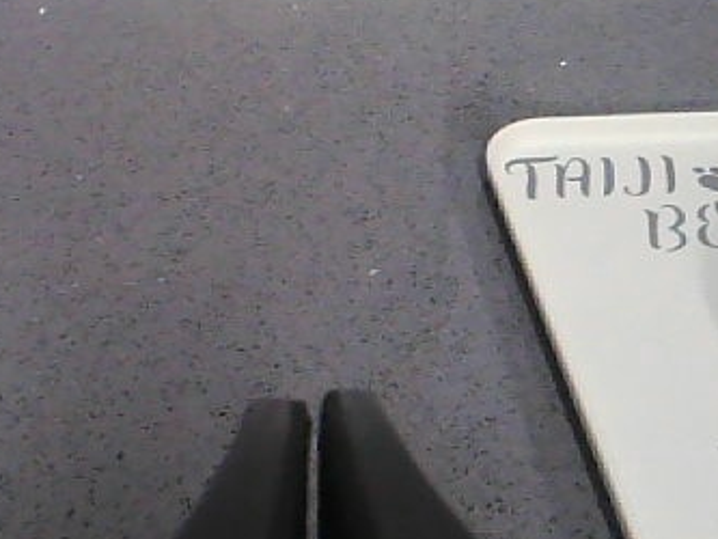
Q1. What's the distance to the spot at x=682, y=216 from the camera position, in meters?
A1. 0.475 metres

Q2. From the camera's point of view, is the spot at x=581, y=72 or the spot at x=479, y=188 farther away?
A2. the spot at x=581, y=72

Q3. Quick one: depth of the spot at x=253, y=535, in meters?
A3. 0.086 metres

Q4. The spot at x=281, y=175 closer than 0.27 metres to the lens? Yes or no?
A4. no

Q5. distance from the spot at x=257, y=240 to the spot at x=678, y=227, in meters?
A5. 0.182 metres

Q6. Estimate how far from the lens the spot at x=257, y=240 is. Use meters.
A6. 0.450 metres

